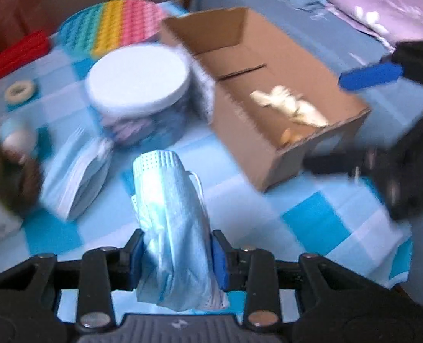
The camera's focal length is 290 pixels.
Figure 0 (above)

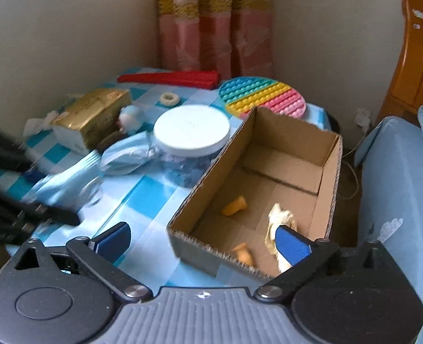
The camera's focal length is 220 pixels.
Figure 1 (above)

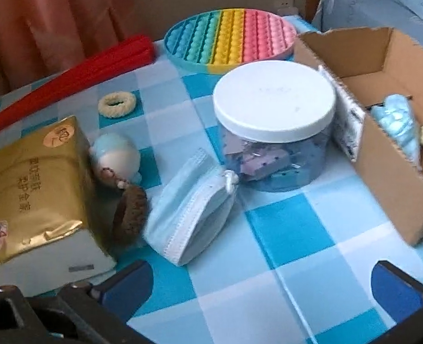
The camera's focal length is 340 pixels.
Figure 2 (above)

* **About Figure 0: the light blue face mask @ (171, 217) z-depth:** 13.1 centimetres
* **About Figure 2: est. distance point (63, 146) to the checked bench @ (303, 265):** 21.3 centimetres
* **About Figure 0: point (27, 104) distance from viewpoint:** 32.0 centimetres
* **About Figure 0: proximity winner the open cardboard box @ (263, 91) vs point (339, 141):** point (339, 141)
